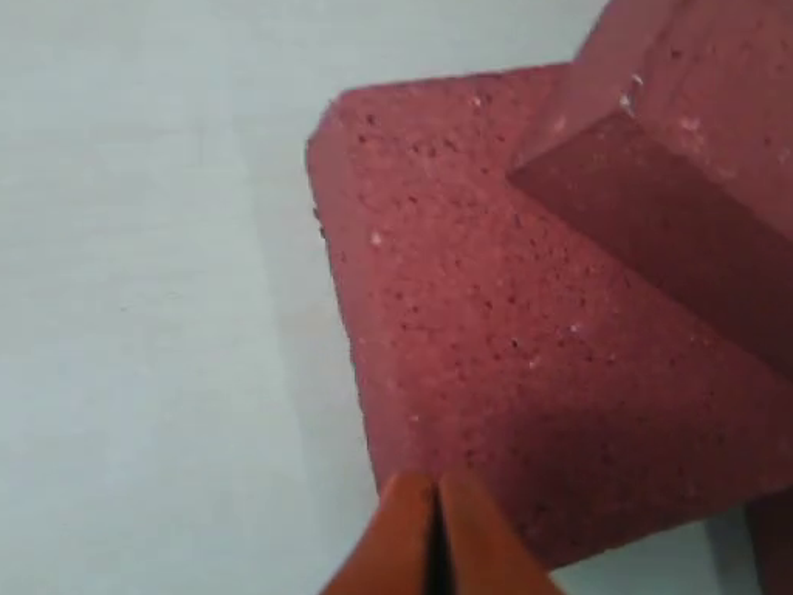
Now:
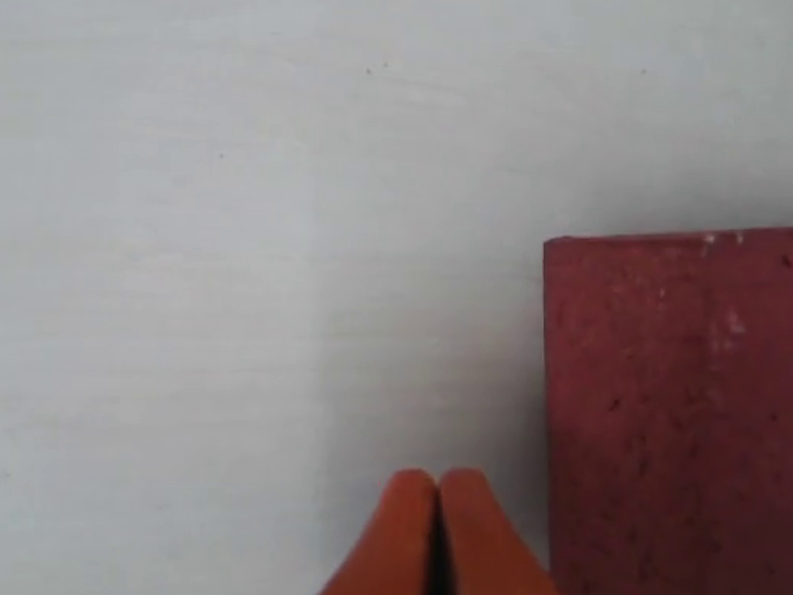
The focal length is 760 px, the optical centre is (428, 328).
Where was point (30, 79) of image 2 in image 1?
out of view
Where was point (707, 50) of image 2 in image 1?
out of view
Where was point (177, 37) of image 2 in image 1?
out of view
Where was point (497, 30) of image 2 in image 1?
out of view
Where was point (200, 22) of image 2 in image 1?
out of view
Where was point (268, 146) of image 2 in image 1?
out of view
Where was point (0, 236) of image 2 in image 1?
out of view
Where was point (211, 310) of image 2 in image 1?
out of view
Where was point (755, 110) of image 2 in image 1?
out of view
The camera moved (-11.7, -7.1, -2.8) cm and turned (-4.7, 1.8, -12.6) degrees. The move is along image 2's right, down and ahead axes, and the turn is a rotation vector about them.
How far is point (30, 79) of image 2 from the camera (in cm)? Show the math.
In image 1: out of view, so can't triangulate
Depth ≈ 16.8 cm
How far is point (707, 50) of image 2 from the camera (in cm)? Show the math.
In image 1: out of view, so can't triangulate
Depth ≈ 22.9 cm
